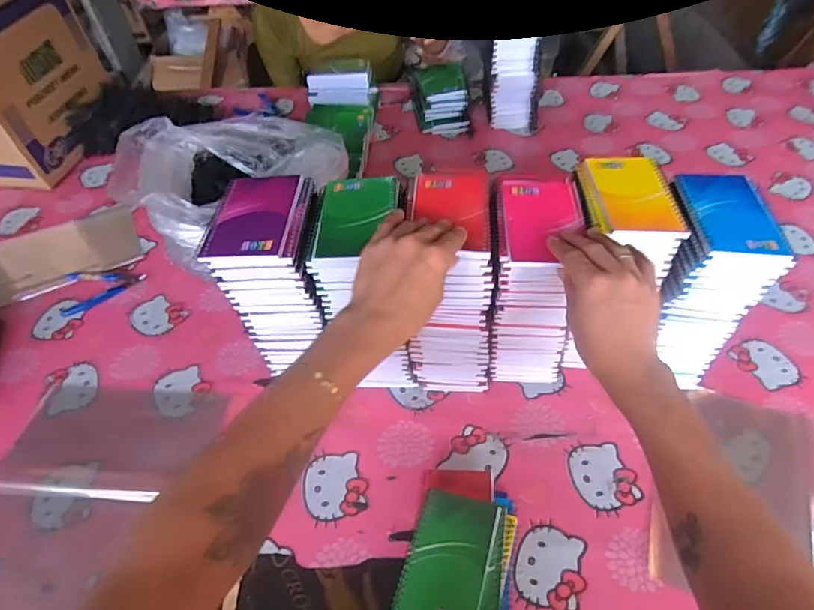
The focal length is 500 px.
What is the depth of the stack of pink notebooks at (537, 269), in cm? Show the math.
Edges: (540, 180), (534, 383)
Actual span ≈ 25.1 cm
Span in pixels = √((540 - 534)² + (383 - 180)²) = 203 px
Depth = focal length · actual span / span in pixels = 500 · 25.1 / 203 = 61.8 cm
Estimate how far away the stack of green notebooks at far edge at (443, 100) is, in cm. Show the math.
Edges: (441, 64), (441, 136)
Actual span ≈ 15.8 cm
Span in pixels = 136 - 64 = 72 px
Depth = focal length · actual span / span in pixels = 500 · 15.8 / 72 = 109.7 cm
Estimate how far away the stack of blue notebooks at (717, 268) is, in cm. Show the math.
Edges: (714, 174), (693, 388)
Actual span ≈ 26.4 cm
Span in pixels = √((714 - 693)² + (388 - 174)²) = 215 px
Depth = focal length · actual span / span in pixels = 500 · 26.4 / 215 = 61.4 cm
